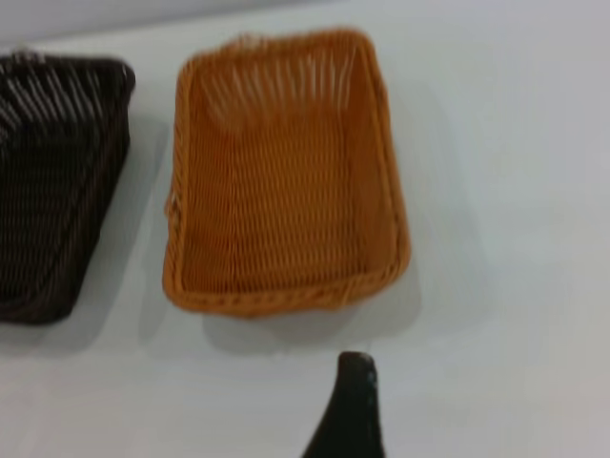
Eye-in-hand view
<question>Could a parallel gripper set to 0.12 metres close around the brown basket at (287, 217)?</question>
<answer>No.</answer>
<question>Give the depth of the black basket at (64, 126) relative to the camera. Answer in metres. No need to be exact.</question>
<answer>Depth: 0.66 metres.</answer>
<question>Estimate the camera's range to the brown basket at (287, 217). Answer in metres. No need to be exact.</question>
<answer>About 0.56 metres.</answer>
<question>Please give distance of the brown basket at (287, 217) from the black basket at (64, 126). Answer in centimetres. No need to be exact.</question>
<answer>That's roughly 30 centimetres.</answer>
